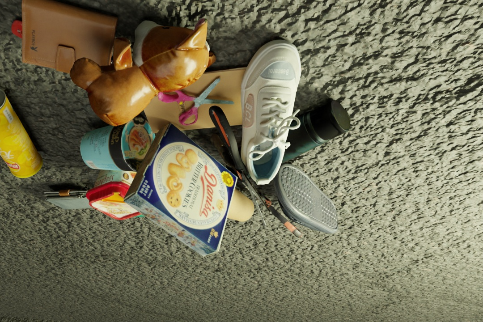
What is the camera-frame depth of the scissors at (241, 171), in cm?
71.6
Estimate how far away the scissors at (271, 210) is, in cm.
91.3
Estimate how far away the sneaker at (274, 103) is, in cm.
65.2
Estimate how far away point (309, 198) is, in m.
0.883
